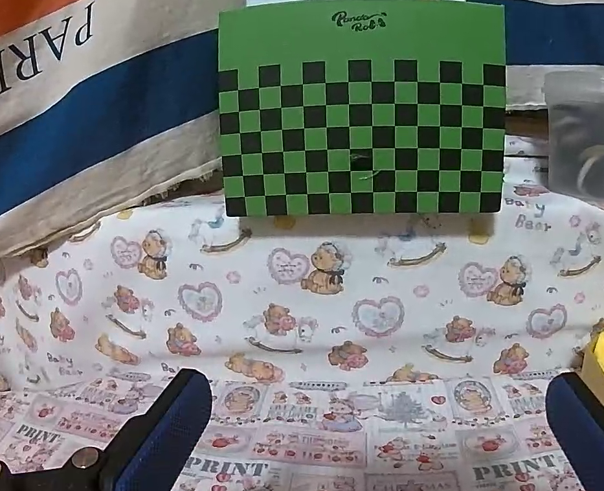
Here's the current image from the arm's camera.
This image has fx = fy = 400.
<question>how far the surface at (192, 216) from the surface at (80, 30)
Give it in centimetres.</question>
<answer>17.7 cm</answer>
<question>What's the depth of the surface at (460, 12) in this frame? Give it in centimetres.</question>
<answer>18.9 cm</answer>
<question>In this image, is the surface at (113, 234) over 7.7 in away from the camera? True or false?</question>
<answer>true</answer>
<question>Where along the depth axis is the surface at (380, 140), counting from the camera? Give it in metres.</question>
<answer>0.221 m</answer>
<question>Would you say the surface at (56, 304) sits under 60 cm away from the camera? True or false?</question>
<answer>true</answer>
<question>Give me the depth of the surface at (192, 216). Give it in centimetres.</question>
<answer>28.2 cm</answer>
